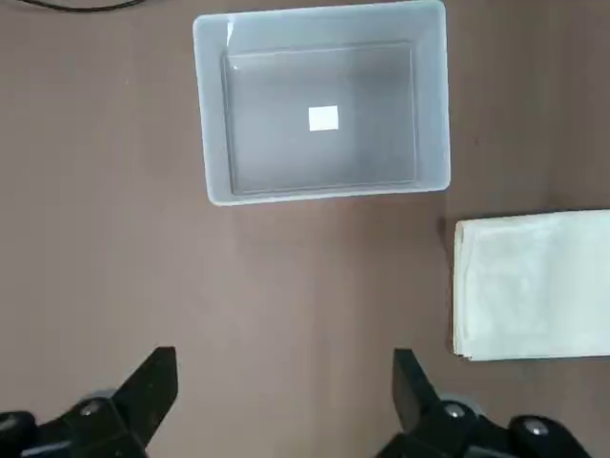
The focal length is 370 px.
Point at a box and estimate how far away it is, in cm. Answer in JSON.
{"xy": [214, 182], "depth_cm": 51.7}
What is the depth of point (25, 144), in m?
0.576
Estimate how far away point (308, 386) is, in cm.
62.1
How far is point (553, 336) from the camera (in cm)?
59.0
